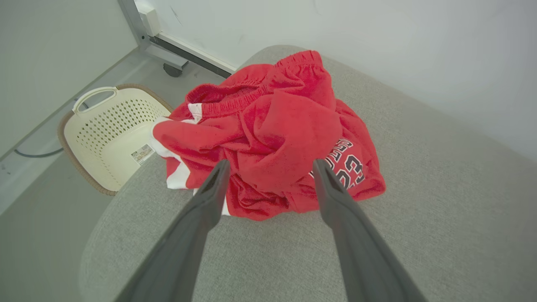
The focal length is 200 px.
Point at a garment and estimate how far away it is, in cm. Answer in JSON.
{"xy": [272, 117], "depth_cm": 16.0}
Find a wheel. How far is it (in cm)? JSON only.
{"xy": [173, 71], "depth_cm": 75.1}
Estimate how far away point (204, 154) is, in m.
0.202
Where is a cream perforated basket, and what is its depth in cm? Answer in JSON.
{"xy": [113, 130], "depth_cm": 60.5}
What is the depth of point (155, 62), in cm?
79.2
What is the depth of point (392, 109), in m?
0.340
